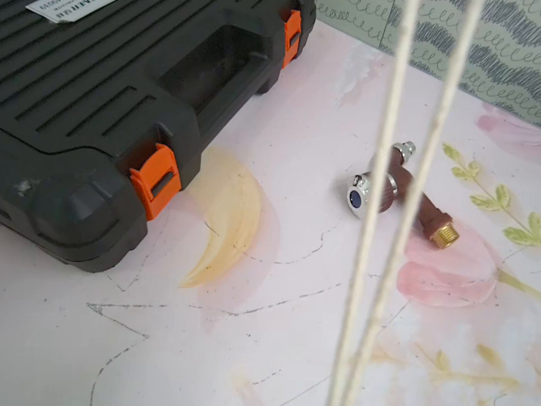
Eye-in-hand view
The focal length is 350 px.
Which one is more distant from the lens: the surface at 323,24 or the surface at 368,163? the surface at 323,24
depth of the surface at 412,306 ~11.1 inches
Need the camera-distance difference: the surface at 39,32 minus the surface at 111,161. ~2.6 inches
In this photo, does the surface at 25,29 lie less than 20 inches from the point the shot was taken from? yes
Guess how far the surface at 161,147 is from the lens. ~10.3 inches
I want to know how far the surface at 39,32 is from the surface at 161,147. ~5.5 inches
